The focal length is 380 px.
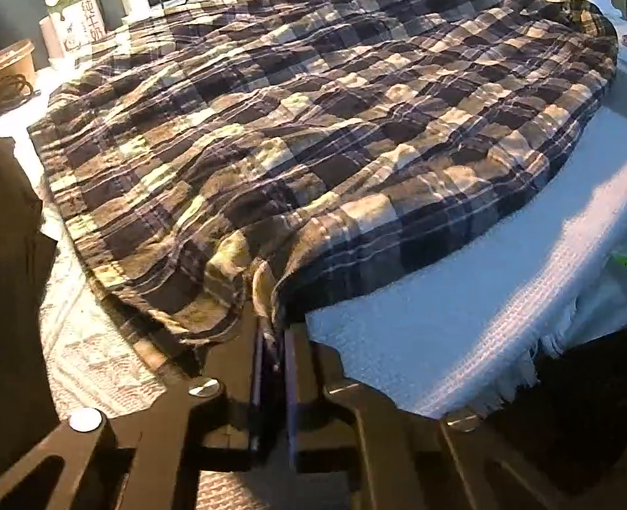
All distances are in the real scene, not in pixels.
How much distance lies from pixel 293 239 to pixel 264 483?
7.9cm

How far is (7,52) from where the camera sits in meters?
0.312

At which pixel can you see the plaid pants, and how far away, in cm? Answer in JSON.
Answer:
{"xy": [326, 118], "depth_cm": 19.9}

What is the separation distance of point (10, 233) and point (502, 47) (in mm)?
358

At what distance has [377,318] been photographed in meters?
0.125

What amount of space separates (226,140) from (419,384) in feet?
0.498

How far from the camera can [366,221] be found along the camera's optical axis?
0.125 meters

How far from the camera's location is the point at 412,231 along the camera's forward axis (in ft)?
0.428

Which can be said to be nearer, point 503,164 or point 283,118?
point 503,164

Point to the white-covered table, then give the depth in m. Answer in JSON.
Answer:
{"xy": [493, 291], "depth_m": 0.128}

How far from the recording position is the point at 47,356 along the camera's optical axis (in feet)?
0.402

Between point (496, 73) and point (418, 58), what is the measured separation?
61mm

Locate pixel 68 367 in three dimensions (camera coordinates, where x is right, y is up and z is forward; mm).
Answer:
(-92, -46, 120)

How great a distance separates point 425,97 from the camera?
0.202m

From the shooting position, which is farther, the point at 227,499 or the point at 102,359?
the point at 102,359

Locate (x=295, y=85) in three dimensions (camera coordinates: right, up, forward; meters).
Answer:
(-0.010, 0.111, 0.233)

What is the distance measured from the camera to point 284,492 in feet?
0.317

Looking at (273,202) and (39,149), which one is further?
(39,149)

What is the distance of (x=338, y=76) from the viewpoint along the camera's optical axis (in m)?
0.235
